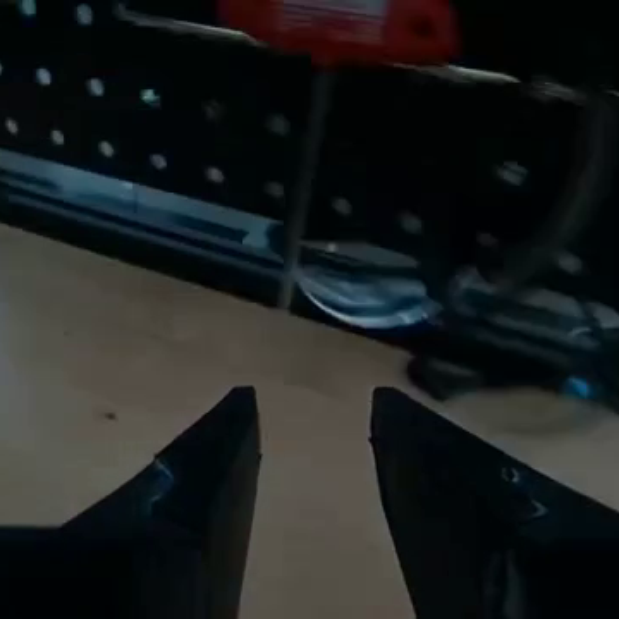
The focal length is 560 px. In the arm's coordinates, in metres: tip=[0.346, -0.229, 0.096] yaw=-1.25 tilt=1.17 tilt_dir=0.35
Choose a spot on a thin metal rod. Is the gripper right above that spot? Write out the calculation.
Thin metal rod: at (322, 79)
Spot straight below the gripper: (309, 607)
Error right in the image: about 0.012 m
Error up in the image: about 0.158 m
Image right, in the arm's axes = (cos(yaw), sin(yaw)) = (cos(-1.25), sin(-1.25)) = (0.315, -0.949)
Image up, in the arm's axes = (-sin(yaw), cos(yaw)) = (0.949, 0.315)
Move = error right * image right + error up * image up = 0.012 * (0.315, -0.949) + 0.158 * (0.949, 0.315) = (0.154, 0.038) m
Target = tip + move = (0.346, -0.229) + (0.154, 0.038) = (0.500, -0.191) m
Length of the move = sqrt(0.154^2 + 0.038^2) = 0.159 m
Lined up (within 0.02 m)? 0.159 >= 0.02, so no
